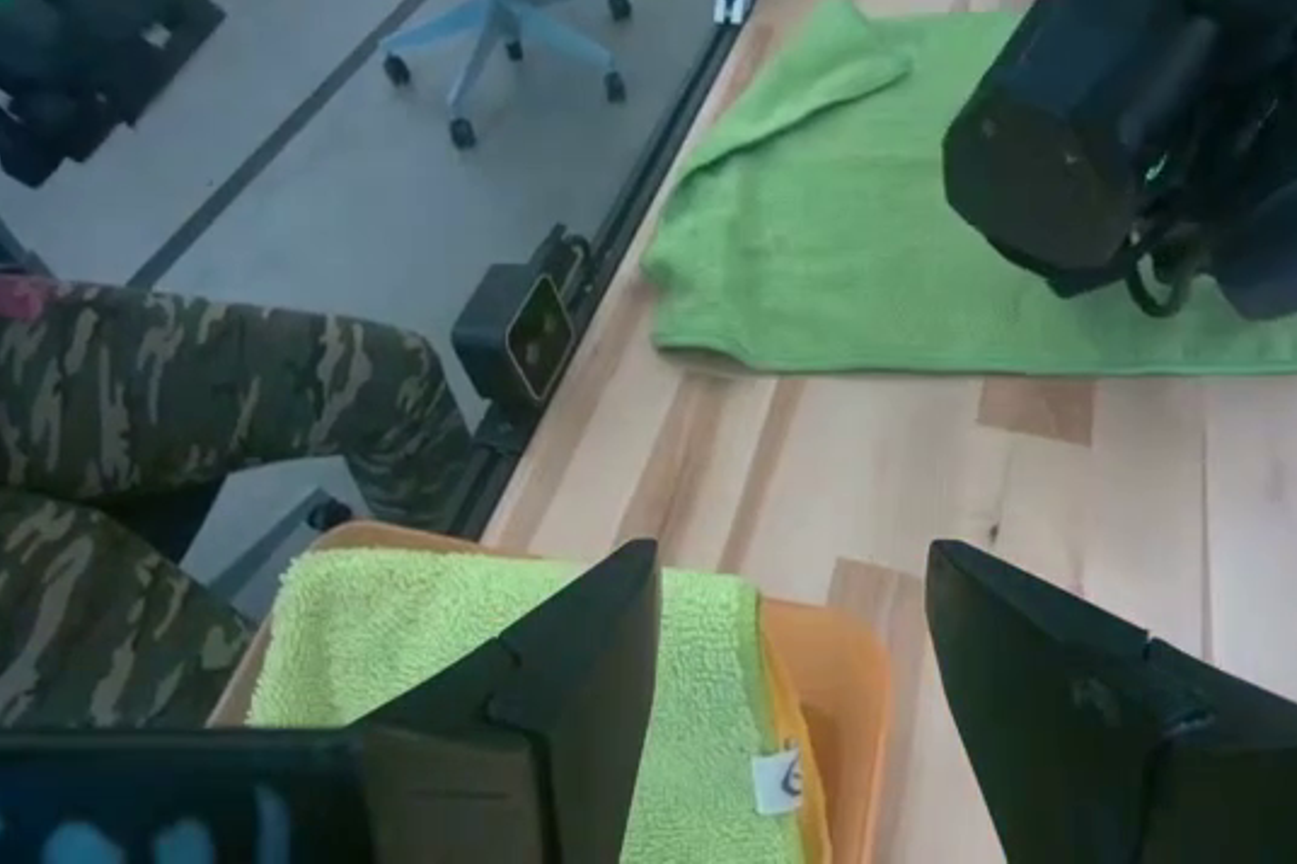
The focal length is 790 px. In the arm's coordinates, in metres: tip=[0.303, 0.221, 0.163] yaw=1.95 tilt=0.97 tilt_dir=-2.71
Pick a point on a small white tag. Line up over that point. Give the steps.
Small white tag: at (777, 768)
Where the gripper would land: (794, 766)
Gap right in the image ≈ -0.004 m
Gap up in the image ≈ 0.000 m
Image right, in the arm's axes = (cos(yaw), sin(yaw)) = (cos(1.95), sin(1.95)) = (-0.370, 0.929)
Image up, in the arm's axes = (-sin(yaw), cos(yaw)) = (-0.929, -0.370)
Move = gap right * image right + gap up * image up = -0.004 * (-0.370, 0.929) + 0.000 * (-0.929, -0.370) = (0.001, -0.004) m
Target = tip + move = (0.303, 0.221) + (0.001, -0.004) = (0.304, 0.217) m
Length of the move = sqrt(0.001^2 + (-0.004)^2) = 0.004 m
Lined up already (within 0.02 m)? 0.004 < 0.02, so yes
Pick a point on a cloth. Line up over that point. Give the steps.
Cloth: at (821, 267)
Where the gripper would land: (794, 766)
Gap right in the image ≈ 0.025 m
Gap up in the image ≈ 0.245 m
Image right, in the arm's axes = (cos(yaw), sin(yaw)) = (cos(1.95), sin(1.95)) = (-0.370, 0.929)
Image up, in the arm's axes = (-sin(yaw), cos(yaw)) = (-0.929, -0.370)
Move = gap right * image right + gap up * image up = 0.025 * (-0.370, 0.929) + 0.245 * (-0.929, -0.370) = (-0.237, -0.067) m
Target = tip + move = (0.303, 0.221) + (-0.237, -0.067) = (0.066, 0.154) m
Length of the move = sqrt((-0.237)^2 + (-0.067)^2) = 0.246 m
Lined up already (within 0.02 m)? 0.246 >= 0.02, so no
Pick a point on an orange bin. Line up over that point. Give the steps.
Orange bin: at (826, 647)
Where the gripper would land: (794, 766)
Gap right in the image ≈ 0.011 m
Gap up in the image ≈ 0.033 m
Image right, in the arm's axes = (cos(yaw), sin(yaw)) = (cos(1.95), sin(1.95)) = (-0.370, 0.929)
Image up, in the arm's axes = (-sin(yaw), cos(yaw)) = (-0.929, -0.370)
Move = gap right * image right + gap up * image up = 0.011 * (-0.370, 0.929) + 0.033 * (-0.929, -0.370) = (-0.035, -0.002) m
Target = tip + move = (0.303, 0.221) + (-0.035, -0.002) = (0.268, 0.219) m
Length of the move = sqrt((-0.035)^2 + (-0.002)^2) = 0.035 m
Lined up already (within 0.02 m)? 0.035 >= 0.02, so no
